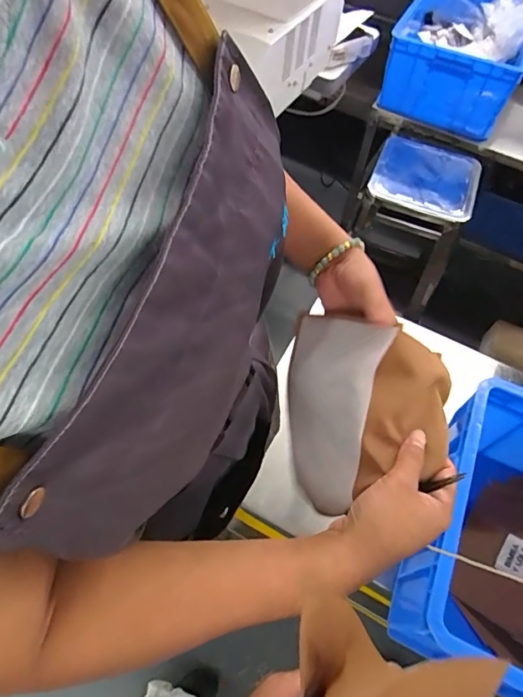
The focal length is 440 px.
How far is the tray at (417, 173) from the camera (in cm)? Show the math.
Endpoints: (375, 164), (476, 195)
Actual size ≈ 29.3 cm
Size in pixels = √((476 - 375)² + (195 - 164)²) = 106 px
Depth = focal length · actual size / size in pixels = 440 · 29.3 / 106 = 121.6 cm
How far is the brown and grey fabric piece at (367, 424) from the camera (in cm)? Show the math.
Endpoints: (341, 315), (341, 515)
Actual size ≈ 18.7 cm
Size in pixels = 515 - 315 = 200 px
Depth = focal length · actual size / size in pixels = 440 · 18.7 / 200 = 41.1 cm
